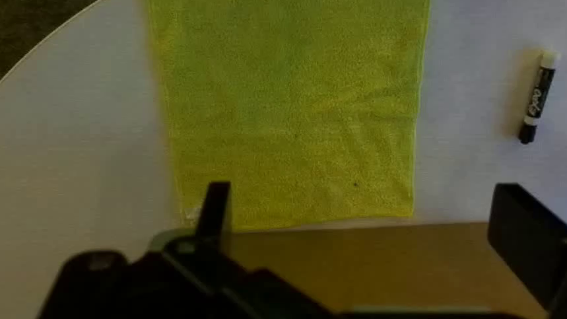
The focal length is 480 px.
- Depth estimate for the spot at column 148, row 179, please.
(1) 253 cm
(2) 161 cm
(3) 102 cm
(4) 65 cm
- (4)
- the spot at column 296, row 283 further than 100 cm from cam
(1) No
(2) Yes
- (1)
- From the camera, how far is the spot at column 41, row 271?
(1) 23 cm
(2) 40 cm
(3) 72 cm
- (3)
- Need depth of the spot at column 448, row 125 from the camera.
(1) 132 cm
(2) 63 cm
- (2)
